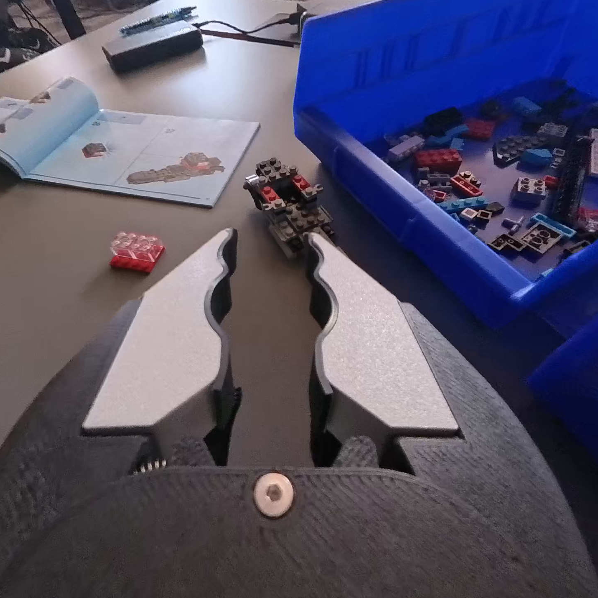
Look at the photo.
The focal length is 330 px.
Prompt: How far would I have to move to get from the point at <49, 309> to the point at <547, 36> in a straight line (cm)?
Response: Somewhere around 47.9 cm.

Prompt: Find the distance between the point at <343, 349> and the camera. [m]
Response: 0.083 m or so.

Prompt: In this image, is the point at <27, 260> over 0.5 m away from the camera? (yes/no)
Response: no

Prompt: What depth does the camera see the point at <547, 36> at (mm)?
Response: I'd say 304 mm.

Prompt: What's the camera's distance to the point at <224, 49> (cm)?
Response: The depth is 42.4 cm.

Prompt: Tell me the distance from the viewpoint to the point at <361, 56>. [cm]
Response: The point at <361, 56> sits about 23.3 cm away.

